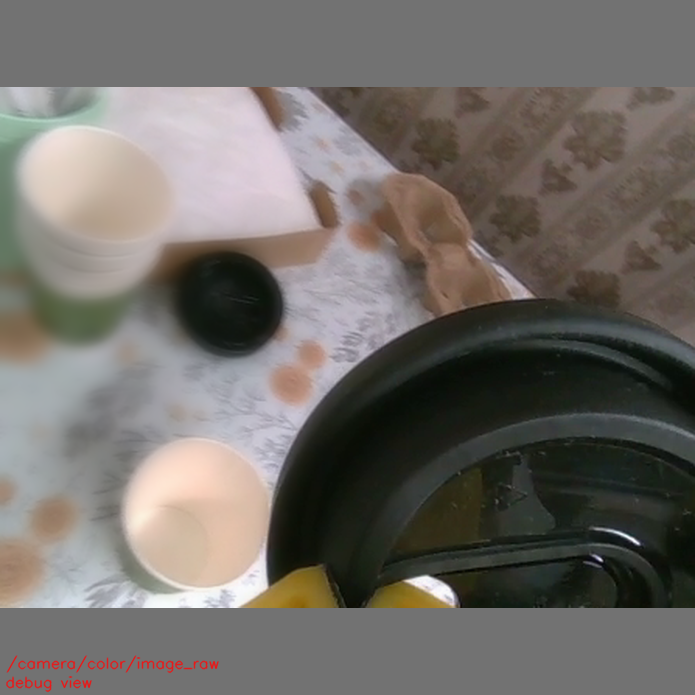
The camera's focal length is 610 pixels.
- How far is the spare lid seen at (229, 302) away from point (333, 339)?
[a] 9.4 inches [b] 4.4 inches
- b
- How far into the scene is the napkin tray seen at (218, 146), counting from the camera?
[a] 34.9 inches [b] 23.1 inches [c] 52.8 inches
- b
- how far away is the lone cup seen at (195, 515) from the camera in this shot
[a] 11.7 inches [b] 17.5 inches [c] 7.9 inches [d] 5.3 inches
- b
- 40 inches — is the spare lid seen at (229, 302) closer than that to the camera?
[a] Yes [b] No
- a
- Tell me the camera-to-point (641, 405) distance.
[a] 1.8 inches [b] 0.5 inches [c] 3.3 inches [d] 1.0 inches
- c
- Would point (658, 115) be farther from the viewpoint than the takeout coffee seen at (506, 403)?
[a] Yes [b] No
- a
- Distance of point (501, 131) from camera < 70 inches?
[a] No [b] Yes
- b
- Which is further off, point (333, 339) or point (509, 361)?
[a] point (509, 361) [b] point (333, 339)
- b
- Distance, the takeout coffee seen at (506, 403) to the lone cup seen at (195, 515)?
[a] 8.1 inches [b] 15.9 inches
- b
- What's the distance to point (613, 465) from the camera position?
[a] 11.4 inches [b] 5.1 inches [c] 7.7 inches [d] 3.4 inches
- d
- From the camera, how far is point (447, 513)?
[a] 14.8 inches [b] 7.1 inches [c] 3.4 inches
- c
